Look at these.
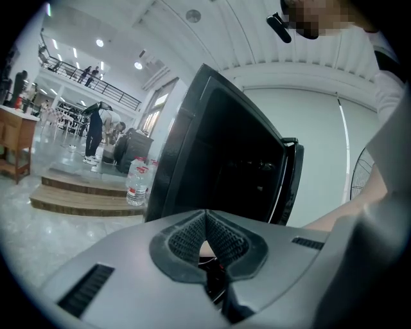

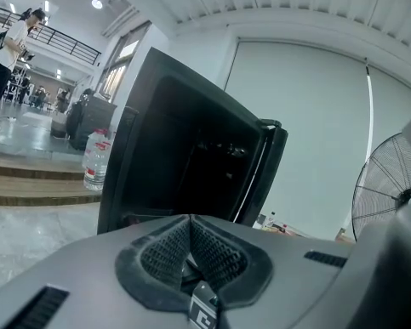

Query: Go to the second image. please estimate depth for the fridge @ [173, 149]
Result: Roughly 0.57 m.
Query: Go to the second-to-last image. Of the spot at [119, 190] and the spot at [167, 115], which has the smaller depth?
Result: The spot at [119, 190].
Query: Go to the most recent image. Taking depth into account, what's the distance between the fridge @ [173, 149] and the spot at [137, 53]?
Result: Roughly 3.56 m.
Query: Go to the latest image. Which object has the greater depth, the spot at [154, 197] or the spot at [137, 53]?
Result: The spot at [137, 53].
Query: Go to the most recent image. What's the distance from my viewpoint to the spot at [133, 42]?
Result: Roughly 3.06 m.
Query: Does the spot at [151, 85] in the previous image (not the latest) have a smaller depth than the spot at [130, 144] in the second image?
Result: No.
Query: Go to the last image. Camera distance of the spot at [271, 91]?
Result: Roughly 1.36 m.
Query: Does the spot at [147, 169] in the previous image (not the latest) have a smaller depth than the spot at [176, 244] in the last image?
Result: No.
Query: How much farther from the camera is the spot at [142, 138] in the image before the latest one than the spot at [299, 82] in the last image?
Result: 0.71 m.
